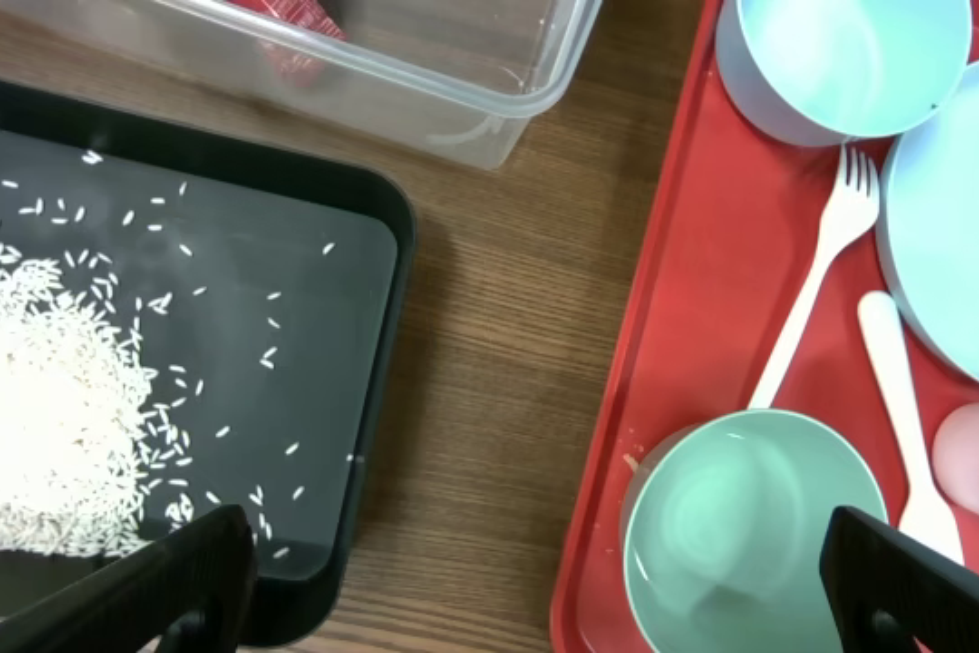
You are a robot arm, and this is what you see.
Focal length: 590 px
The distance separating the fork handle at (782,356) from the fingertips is 23 cm.
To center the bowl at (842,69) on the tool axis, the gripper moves 16 cm to the right and 6 cm up.
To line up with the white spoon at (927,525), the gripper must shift right.
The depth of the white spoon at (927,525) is 30 cm.
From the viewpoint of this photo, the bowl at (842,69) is 31 cm away.
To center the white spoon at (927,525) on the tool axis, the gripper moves 20 cm to the right and 15 cm down.
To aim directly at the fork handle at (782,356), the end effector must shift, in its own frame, down.
